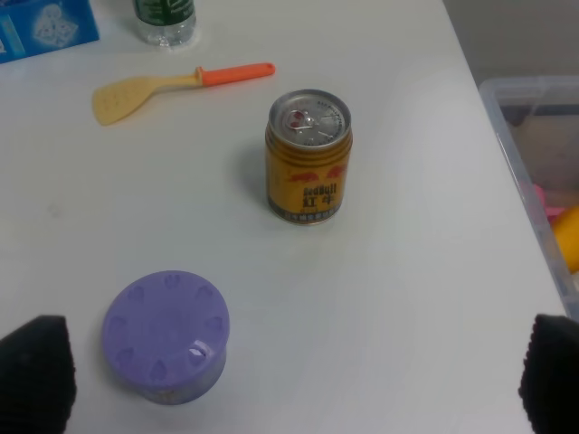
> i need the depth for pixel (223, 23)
608 mm.
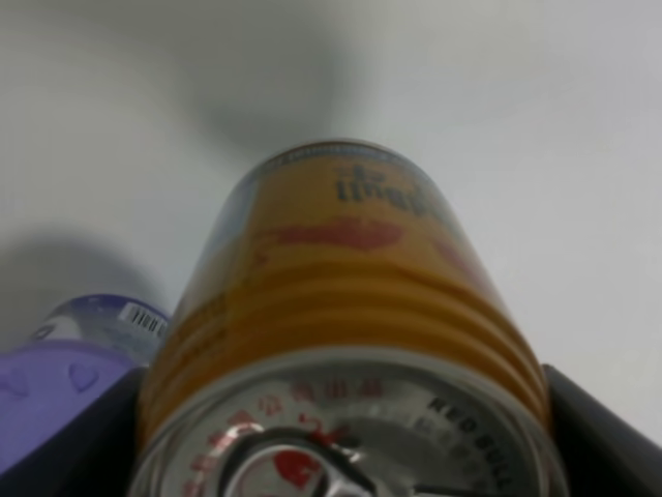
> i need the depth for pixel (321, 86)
230 mm.
